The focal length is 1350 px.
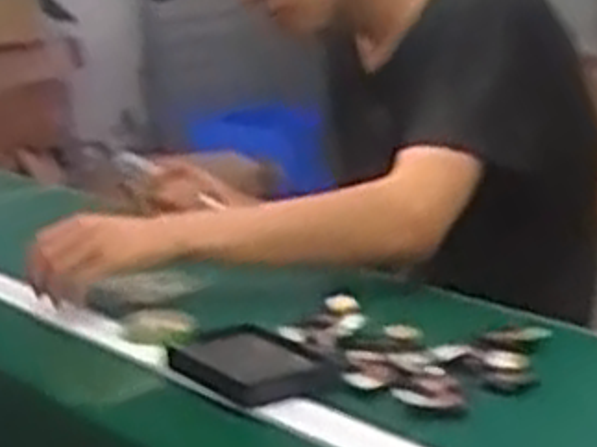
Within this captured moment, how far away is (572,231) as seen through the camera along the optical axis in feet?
4.828

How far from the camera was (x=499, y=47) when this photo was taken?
1.362 m

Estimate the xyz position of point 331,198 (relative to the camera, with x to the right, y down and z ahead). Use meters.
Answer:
(0.031, -0.024, 1.332)

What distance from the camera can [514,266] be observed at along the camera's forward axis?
4.864 ft

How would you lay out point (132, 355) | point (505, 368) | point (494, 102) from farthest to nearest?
point (494, 102)
point (132, 355)
point (505, 368)

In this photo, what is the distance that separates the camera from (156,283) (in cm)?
136.7

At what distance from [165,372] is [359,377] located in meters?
0.193

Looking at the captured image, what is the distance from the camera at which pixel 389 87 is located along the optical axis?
1.603 metres

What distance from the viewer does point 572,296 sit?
1515mm

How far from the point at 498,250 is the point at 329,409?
47.7cm

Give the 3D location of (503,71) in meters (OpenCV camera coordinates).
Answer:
(0.197, -0.148, 1.373)

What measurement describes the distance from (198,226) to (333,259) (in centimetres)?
14.5

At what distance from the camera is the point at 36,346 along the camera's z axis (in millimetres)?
1325

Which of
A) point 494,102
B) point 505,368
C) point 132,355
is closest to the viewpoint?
point 505,368

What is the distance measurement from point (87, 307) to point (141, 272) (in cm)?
6.5

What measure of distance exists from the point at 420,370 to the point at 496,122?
15.64 inches

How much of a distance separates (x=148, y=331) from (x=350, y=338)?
200mm

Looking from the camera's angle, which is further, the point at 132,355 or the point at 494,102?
the point at 494,102

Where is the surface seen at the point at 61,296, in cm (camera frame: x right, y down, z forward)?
(-23.9, 7.4, 135.6)

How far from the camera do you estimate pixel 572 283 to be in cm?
150.4

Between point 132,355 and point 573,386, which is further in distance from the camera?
point 132,355

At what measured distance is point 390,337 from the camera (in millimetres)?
1163
